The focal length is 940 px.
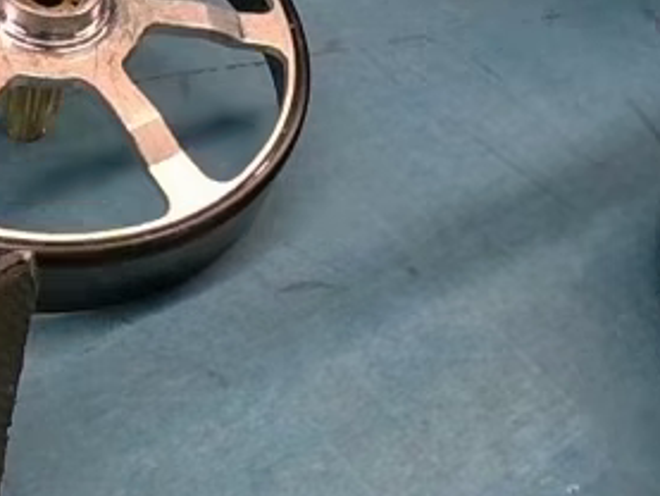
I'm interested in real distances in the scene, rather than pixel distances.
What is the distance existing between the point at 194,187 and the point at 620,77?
107 mm

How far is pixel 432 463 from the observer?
0.124 meters

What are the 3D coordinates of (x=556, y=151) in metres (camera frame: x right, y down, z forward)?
(0.042, -0.018, 0.176)

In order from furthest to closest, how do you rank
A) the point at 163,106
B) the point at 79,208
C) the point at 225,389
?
1. the point at 163,106
2. the point at 79,208
3. the point at 225,389

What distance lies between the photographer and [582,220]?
16.3 centimetres

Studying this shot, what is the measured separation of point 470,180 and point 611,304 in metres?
0.033

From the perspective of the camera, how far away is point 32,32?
131 millimetres

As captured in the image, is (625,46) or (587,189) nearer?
(587,189)

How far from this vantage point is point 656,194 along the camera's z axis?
172 millimetres

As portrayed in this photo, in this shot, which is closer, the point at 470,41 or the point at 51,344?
the point at 51,344

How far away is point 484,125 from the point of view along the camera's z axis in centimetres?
17.9

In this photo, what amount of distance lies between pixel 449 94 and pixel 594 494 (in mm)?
87

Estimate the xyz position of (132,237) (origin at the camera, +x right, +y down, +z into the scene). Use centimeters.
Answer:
(-2.6, -0.1, 12.3)

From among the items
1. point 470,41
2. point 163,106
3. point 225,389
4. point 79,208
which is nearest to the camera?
point 225,389

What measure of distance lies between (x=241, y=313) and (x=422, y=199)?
0.041 m

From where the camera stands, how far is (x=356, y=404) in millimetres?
128

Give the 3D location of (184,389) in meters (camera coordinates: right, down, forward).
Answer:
(-0.020, 0.019, 0.125)

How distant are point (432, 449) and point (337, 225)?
0.043m

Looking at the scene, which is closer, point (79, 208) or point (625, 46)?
point (79, 208)

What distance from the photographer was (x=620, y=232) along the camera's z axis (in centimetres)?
16.3

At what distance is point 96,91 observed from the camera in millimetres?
132

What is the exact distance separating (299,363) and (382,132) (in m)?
0.057

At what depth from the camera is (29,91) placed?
0.147 m
